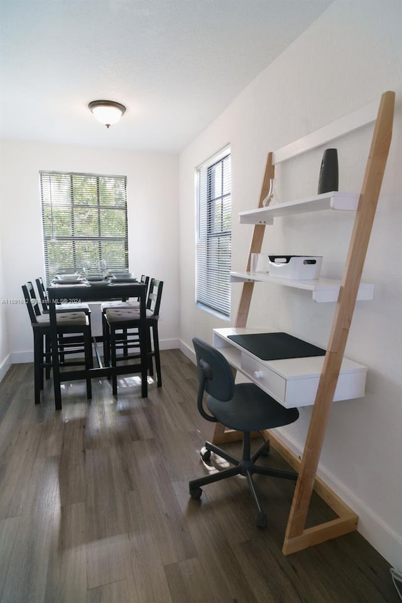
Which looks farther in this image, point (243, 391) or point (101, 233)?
point (101, 233)

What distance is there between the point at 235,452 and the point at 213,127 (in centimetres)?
293

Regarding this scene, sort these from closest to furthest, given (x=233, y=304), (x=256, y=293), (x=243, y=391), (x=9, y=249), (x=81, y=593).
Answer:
(x=81, y=593), (x=243, y=391), (x=256, y=293), (x=233, y=304), (x=9, y=249)

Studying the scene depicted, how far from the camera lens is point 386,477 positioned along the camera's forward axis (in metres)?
1.55

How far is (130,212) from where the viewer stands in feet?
14.9

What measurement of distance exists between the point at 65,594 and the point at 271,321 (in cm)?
182

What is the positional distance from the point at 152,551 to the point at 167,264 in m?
3.60

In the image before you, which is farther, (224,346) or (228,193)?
(228,193)

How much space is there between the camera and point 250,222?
7.33 ft

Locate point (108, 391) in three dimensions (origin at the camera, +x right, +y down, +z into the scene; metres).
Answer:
(-0.91, 0.89, 3.43)

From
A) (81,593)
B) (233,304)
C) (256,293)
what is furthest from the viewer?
(233,304)

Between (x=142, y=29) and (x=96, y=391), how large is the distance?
2911mm

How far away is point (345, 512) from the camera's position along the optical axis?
1.74 metres

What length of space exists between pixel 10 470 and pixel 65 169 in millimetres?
3397

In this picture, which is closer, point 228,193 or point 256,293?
point 256,293

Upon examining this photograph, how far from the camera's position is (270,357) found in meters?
1.75

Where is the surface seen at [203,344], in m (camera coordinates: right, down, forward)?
(0.01, 0.23, 1.82)

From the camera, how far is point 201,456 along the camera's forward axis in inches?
90.0

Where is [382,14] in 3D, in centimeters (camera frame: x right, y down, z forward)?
(77, -121, 146)

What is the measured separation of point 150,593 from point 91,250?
3775mm

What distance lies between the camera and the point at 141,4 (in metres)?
1.77

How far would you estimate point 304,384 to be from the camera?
60.4 inches

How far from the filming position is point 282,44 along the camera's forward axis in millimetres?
2105
